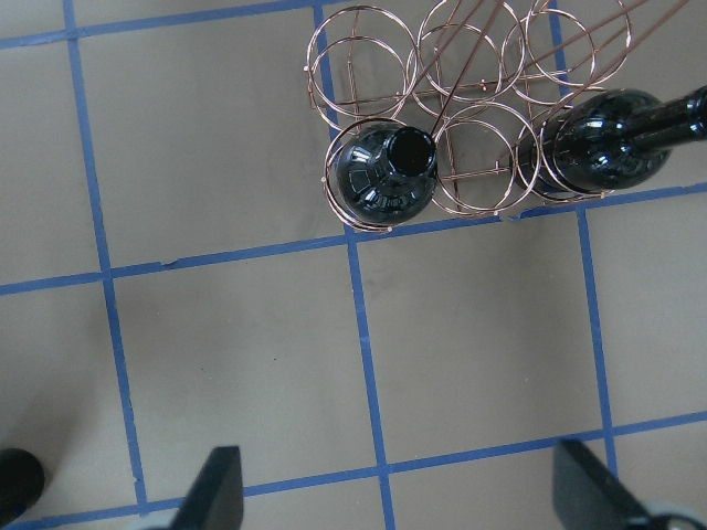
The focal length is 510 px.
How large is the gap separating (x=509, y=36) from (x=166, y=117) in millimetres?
351

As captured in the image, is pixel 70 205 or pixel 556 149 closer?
pixel 556 149

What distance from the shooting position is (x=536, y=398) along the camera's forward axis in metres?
0.53

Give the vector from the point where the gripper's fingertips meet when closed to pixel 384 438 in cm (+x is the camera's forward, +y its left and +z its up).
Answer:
(36.6, -1.5, -12.3)

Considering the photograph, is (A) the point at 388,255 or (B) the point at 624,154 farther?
(A) the point at 388,255

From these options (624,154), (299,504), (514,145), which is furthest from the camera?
(299,504)

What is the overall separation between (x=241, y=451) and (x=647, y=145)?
1.474 feet

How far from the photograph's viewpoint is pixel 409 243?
20.51 inches

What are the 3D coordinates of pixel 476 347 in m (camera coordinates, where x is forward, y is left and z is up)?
(0.527, -0.120, -0.088)

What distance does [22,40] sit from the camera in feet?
1.63

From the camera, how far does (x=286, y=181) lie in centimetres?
51.3

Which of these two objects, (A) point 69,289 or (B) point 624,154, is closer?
(B) point 624,154

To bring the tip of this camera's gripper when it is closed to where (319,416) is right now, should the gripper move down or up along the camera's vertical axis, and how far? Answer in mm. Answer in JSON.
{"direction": "down", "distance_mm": 99}

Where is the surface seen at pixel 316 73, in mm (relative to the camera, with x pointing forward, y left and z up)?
(512, 44, 189)

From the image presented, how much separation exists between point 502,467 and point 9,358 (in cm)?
51.2

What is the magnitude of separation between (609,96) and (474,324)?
251mm

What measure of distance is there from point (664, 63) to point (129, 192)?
1.847 ft

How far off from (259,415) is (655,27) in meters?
0.58

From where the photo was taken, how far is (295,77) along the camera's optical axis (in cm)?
51.1

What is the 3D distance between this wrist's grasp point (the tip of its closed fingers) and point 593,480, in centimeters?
6.0

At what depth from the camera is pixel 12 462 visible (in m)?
0.48

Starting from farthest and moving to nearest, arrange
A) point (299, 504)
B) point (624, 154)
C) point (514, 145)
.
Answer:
1. point (299, 504)
2. point (514, 145)
3. point (624, 154)

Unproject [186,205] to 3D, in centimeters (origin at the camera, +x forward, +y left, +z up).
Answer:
(50.9, 17.4, 5.6)

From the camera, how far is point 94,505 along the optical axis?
1.686 feet

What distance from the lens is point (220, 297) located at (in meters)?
0.51

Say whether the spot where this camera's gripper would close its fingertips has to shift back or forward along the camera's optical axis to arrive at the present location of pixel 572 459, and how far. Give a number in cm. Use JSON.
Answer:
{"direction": "back", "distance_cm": 2.7}

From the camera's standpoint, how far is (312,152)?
0.51 meters
